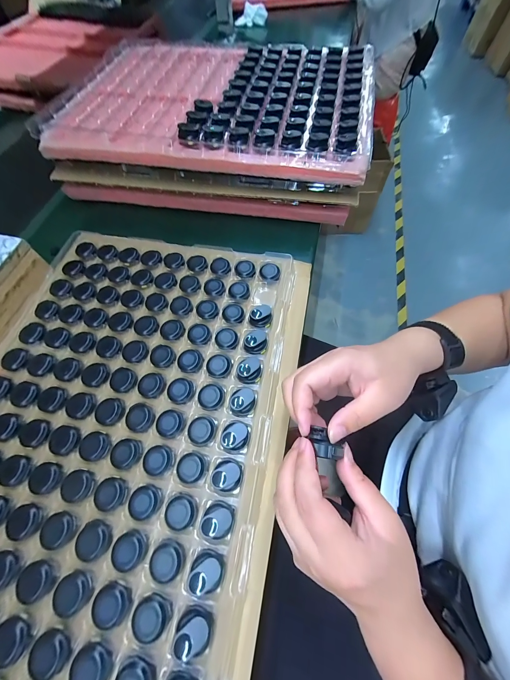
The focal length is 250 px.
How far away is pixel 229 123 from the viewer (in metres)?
0.38

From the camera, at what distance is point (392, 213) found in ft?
4.78

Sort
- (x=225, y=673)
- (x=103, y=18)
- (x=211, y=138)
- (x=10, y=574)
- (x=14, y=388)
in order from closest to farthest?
(x=225, y=673) < (x=10, y=574) < (x=14, y=388) < (x=211, y=138) < (x=103, y=18)

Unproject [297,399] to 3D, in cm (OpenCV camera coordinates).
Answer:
(3.5, 4.8, 20.7)

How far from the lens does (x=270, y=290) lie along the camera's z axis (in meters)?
0.36

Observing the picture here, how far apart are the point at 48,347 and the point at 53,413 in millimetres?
87

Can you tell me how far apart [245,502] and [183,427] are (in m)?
0.10

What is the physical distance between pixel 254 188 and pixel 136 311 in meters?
0.25

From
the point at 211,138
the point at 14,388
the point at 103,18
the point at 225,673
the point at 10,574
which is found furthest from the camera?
the point at 103,18

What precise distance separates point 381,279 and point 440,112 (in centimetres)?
140.3

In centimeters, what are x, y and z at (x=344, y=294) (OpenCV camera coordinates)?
(43.4, -21.8, 123.2)

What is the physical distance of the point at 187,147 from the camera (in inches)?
14.49

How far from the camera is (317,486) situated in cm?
17.4

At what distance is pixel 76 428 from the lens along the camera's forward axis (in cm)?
27.9

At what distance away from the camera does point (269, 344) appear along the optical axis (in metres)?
0.32

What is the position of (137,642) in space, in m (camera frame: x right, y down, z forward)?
(-0.093, 0.241, 0.203)

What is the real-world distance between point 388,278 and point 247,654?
1.38m

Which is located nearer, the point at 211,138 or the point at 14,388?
the point at 14,388

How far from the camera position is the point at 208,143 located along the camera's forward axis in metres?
0.36

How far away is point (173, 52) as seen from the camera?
51.2 cm

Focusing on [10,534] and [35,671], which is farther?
[10,534]

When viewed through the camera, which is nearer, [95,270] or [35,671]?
[35,671]

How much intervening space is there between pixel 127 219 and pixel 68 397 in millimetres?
338
